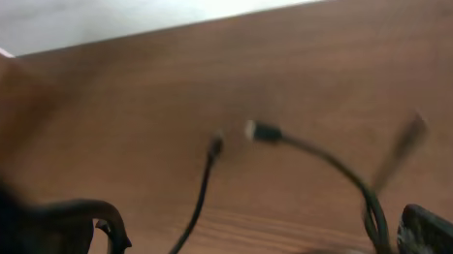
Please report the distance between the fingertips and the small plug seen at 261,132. The fingertips are 15.8 in from the small plug seen at 261,132.
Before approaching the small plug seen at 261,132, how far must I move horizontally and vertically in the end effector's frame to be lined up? In gripper coordinates, pointing the fingers straight at the small plug seen at 261,132 calls for a shift of 0.7 in to the right and 6.7 in down.
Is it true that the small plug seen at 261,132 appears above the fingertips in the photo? Yes.
